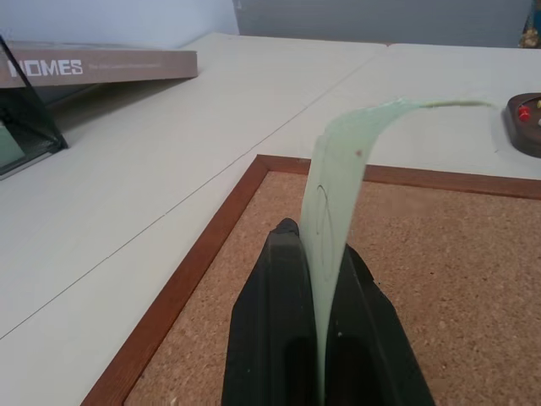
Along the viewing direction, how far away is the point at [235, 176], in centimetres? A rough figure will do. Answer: Approximately 29 cm.
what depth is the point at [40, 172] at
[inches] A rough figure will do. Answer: 14 in or so.
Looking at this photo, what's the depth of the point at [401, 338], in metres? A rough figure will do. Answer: 0.06 m from the camera.
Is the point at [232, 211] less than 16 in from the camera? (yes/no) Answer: Yes.
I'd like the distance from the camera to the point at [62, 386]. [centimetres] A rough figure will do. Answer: Looks like 17 cm.
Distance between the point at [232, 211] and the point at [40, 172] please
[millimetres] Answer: Just about 258 mm.
